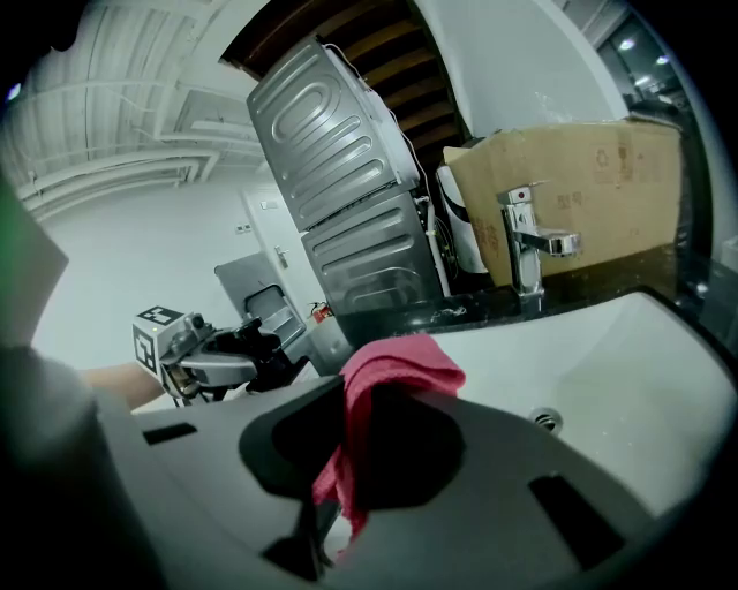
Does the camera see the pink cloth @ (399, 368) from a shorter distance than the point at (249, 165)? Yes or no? Yes
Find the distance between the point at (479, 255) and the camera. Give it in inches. 38.2 in
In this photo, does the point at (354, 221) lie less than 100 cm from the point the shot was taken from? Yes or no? Yes
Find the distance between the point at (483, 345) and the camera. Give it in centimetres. 20.4 cm
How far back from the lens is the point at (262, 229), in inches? 83.2 in
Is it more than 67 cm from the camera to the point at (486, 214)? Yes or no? No
